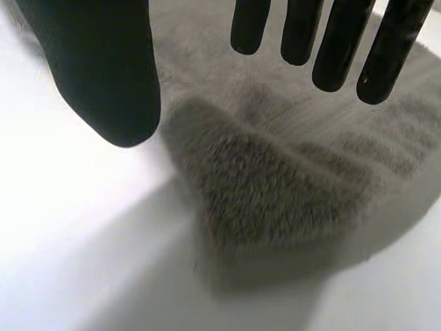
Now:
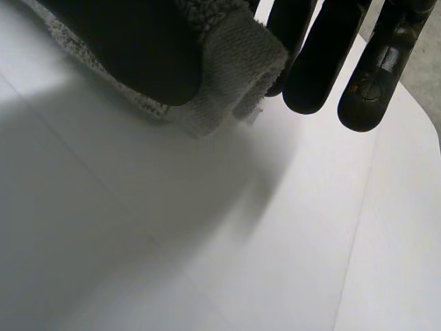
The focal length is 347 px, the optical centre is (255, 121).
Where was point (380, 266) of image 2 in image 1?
out of view
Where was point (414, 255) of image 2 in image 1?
out of view
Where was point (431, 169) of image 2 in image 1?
out of view
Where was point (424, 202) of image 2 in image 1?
out of view
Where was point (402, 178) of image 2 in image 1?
out of view
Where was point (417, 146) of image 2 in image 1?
out of view
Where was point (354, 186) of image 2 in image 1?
out of view
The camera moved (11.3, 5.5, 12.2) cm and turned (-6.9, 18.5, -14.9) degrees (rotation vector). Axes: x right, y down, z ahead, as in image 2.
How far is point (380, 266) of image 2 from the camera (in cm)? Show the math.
Match in image 1: out of view, so can't triangulate
Estimated depth ≈ 22.6 cm
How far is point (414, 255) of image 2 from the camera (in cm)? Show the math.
Match in image 1: out of view, so can't triangulate
Estimated depth ≈ 26.8 cm
